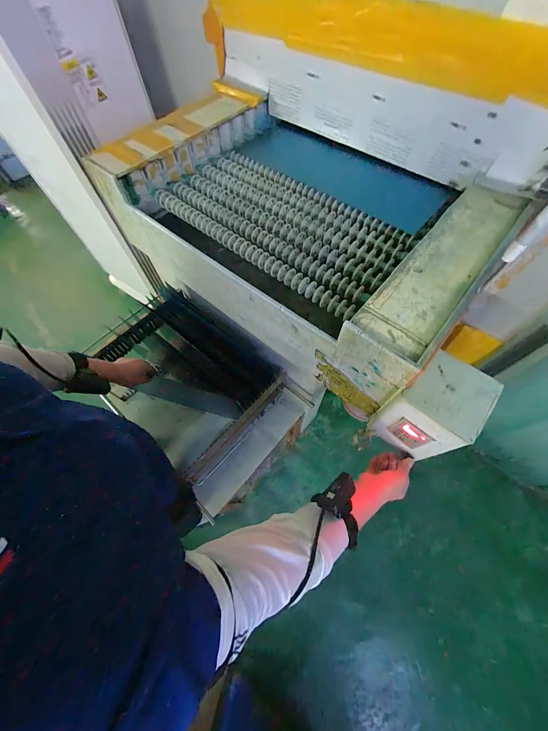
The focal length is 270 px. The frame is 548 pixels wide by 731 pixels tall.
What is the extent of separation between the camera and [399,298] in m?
0.502

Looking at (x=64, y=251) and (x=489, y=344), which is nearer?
(x=489, y=344)

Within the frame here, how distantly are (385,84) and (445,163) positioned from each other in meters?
0.245

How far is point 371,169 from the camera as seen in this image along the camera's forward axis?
80.6cm

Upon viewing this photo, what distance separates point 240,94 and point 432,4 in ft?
1.803

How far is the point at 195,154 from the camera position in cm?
80.6

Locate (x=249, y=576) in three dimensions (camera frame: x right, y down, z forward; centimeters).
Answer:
(-2.3, 20.0, 25.9)

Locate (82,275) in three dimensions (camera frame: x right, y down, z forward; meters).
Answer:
(-1.400, -0.656, 1.990)

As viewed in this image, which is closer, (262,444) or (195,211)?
(195,211)

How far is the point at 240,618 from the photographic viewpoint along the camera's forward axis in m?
0.234

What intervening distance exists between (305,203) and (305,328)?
1.280 feet

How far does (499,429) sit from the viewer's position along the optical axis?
130.3 centimetres

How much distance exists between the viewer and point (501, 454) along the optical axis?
4.585 ft

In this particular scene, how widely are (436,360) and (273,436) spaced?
0.611 m

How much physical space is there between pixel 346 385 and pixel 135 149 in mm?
834

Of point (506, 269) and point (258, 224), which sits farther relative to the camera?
point (506, 269)

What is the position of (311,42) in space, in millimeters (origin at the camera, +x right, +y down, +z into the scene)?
(97, -847, 715)

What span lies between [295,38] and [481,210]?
26.68 inches

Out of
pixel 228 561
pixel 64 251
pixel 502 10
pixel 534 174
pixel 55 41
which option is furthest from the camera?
pixel 64 251

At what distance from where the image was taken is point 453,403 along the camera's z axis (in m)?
0.461

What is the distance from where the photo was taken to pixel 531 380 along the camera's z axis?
3.268 ft

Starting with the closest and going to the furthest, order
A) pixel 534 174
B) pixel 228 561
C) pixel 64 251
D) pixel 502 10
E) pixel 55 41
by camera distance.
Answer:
1. pixel 228 561
2. pixel 502 10
3. pixel 534 174
4. pixel 55 41
5. pixel 64 251

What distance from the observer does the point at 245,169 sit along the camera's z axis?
2.645 ft
